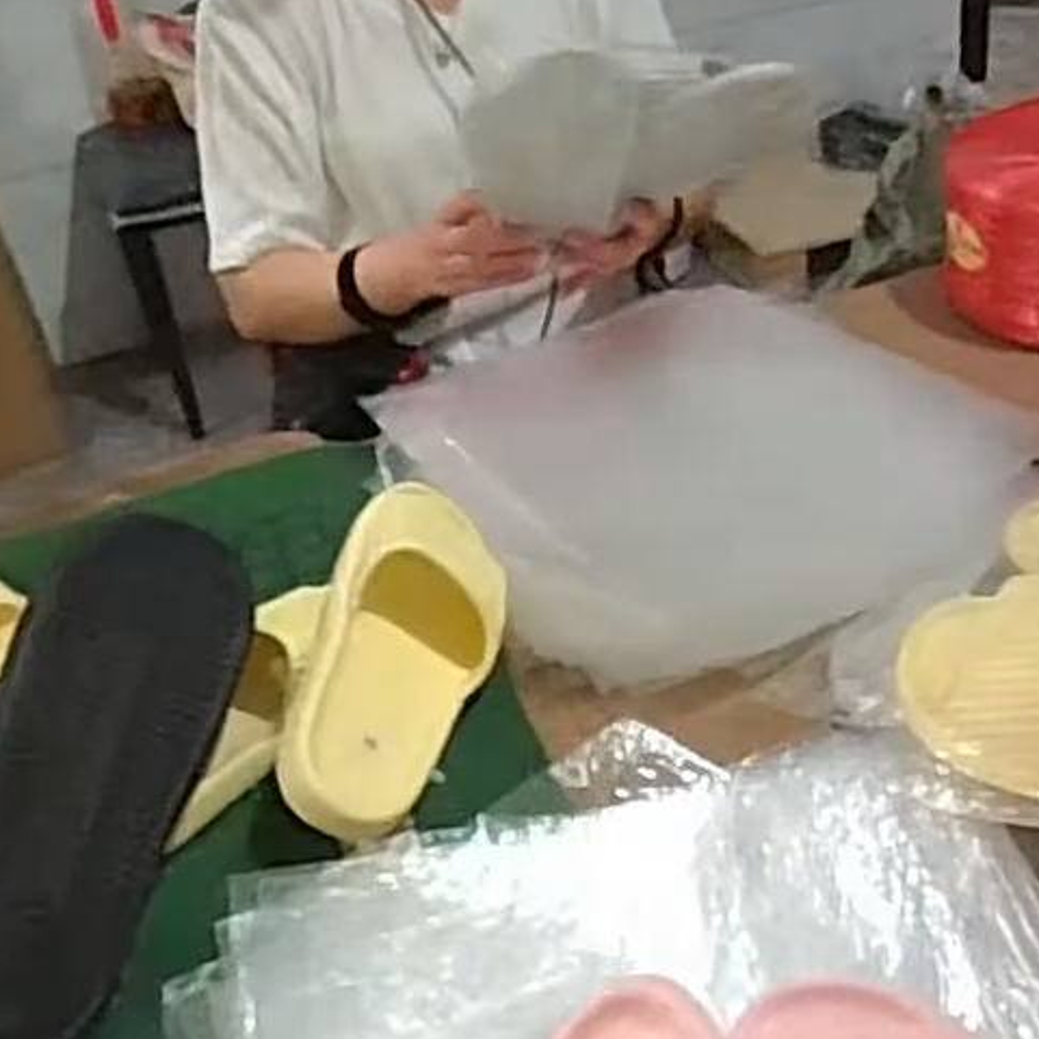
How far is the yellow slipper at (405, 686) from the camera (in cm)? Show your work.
Edge pixels: (460, 509), (323, 834)
True span parallel to the image plane ~ 20.3 cm
Apparent span = sqrt((460 - 323)**2 + (834 - 509)**2) = 353 px
Focal length ~ 1390 px
Depth = focal length * true span / apparent span = 1390 * 20.3 / 353 = 79.9 cm
